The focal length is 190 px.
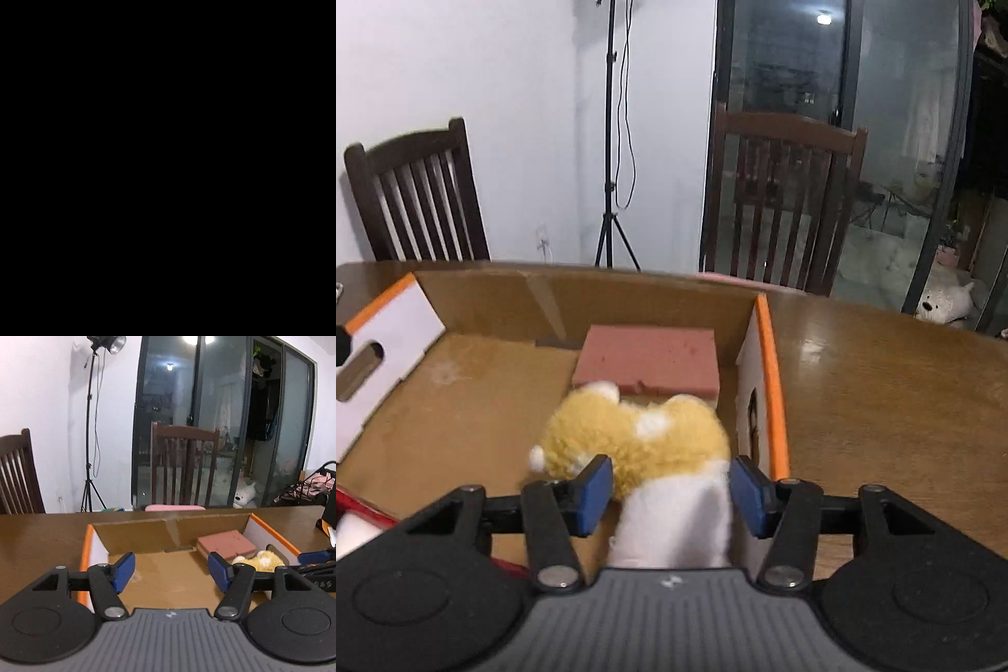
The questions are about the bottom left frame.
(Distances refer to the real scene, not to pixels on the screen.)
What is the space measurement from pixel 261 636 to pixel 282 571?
53mm

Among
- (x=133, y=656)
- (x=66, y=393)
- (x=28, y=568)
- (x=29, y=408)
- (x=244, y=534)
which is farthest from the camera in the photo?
(x=66, y=393)

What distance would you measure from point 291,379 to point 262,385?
0.72m

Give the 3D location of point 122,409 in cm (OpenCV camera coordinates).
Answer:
(-39.3, -80.7, 149.1)

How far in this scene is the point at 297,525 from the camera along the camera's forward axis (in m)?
0.49

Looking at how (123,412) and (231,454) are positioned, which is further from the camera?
(231,454)

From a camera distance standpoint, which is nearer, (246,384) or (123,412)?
(123,412)

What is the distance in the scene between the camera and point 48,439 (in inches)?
41.32

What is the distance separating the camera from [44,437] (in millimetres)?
968

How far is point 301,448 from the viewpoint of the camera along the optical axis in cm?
211.3

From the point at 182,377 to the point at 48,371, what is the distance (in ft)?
4.05

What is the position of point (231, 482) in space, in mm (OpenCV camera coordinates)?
(724, -250, 2137)

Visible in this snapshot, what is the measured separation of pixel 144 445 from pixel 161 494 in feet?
2.65

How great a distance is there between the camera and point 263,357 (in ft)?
6.46

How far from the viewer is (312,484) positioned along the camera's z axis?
1.66 metres

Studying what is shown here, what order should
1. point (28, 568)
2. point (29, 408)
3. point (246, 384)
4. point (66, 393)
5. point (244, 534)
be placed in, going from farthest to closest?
1. point (246, 384)
2. point (66, 393)
3. point (29, 408)
4. point (244, 534)
5. point (28, 568)

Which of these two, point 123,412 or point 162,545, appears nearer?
point 162,545

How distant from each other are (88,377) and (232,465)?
1733 millimetres

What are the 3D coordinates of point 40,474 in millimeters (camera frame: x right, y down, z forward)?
(-764, -181, 967)

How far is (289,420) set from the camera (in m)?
1.91

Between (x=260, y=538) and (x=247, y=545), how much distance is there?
3.6 cm

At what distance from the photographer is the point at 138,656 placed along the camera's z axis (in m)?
0.04

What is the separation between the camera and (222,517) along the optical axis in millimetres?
371
